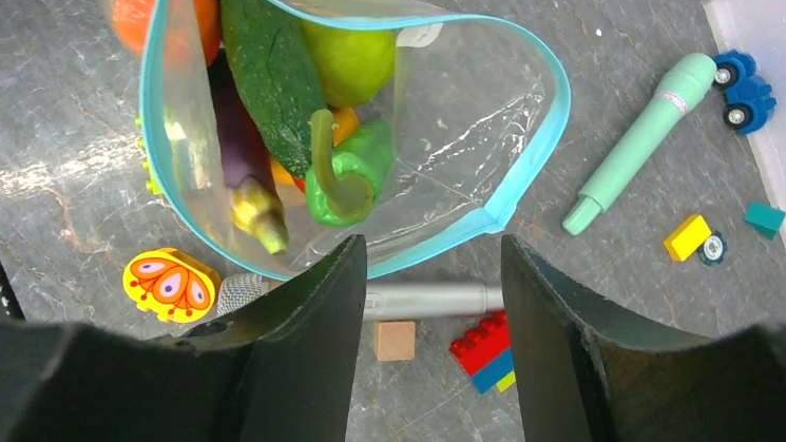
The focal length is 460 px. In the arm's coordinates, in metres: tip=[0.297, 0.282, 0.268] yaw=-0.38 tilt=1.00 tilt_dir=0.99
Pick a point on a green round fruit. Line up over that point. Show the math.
Green round fruit: at (353, 56)
Where the gripper would land: (348, 234)
Offset right in the image: about -0.012 m
Offset up in the image: about 0.108 m
Image right, in the arm's axes = (cos(yaw), sin(yaw)) = (cos(-0.38), sin(-0.38)) = (0.929, -0.371)
Image up, in the arm's axes = (-sin(yaw), cos(yaw)) = (0.371, 0.929)
Move = offset right * image right + offset up * image up = -0.012 * (0.929, -0.371) + 0.108 * (0.371, 0.929) = (0.029, 0.105) m
New position = tip + move = (0.297, 0.282) + (0.029, 0.105) = (0.326, 0.387) m
Length of the move = sqrt(0.029^2 + 0.105^2) = 0.109 m
Lined up to begin with (within 0.02 m)? 0.109 >= 0.02, so no
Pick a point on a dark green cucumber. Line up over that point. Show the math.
Dark green cucumber: at (273, 51)
Where the gripper would land: (348, 234)
Offset right in the image: about -0.056 m
Offset up in the image: about 0.085 m
Image right, in the arm's axes = (cos(yaw), sin(yaw)) = (cos(-0.38), sin(-0.38)) = (0.929, -0.371)
Image up, in the arm's axes = (-sin(yaw), cos(yaw)) = (0.371, 0.929)
Move = offset right * image right + offset up * image up = -0.056 * (0.929, -0.371) + 0.085 * (0.371, 0.929) = (-0.020, 0.100) m
New position = tip + move = (0.297, 0.282) + (-0.020, 0.100) = (0.277, 0.382) m
Length of the move = sqrt((-0.020)^2 + 0.100^2) = 0.102 m
Lined up to begin with (within 0.02 m)? 0.102 >= 0.02, so no
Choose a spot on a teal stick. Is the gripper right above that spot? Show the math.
Teal stick: at (636, 141)
Where the gripper would land: (348, 234)
Offset right in the image: about 0.275 m
Offset up in the image: about 0.089 m
Image right, in the arm's axes = (cos(yaw), sin(yaw)) = (cos(-0.38), sin(-0.38)) = (0.929, -0.371)
Image up, in the arm's axes = (-sin(yaw), cos(yaw)) = (0.371, 0.929)
Move = offset right * image right + offset up * image up = 0.275 * (0.929, -0.371) + 0.089 * (0.371, 0.929) = (0.288, -0.019) m
New position = tip + move = (0.297, 0.282) + (0.288, -0.019) = (0.585, 0.263) m
Length of the move = sqrt(0.288^2 + (-0.019)^2) = 0.289 m
Lined up (within 0.02 m)? 0.289 >= 0.02, so no
